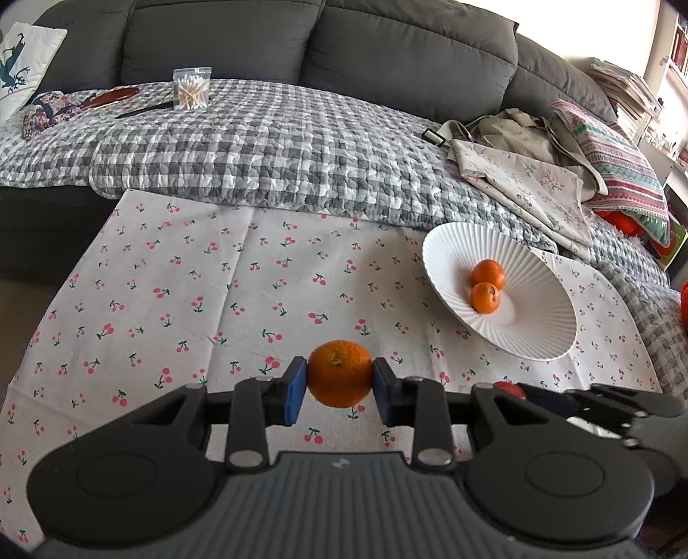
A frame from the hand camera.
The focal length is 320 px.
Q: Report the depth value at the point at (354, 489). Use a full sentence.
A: From the lens, the point at (354, 489) is about 52 millimetres away.
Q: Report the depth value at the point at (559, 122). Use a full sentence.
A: From the lens, the point at (559, 122) is about 629 millimetres away.
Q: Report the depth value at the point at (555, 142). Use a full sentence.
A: From the lens, the point at (555, 142) is about 612 millimetres away.
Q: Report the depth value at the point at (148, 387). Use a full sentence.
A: From the lens, the point at (148, 387) is about 212 millimetres away.
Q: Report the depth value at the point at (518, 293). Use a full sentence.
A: From the lens, the point at (518, 293) is about 373 millimetres away.
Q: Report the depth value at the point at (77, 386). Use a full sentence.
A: From the lens, the point at (77, 386) is about 190 millimetres away.
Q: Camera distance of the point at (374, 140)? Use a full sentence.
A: Judging by eye, the point at (374, 140) is 475 millimetres from the camera.
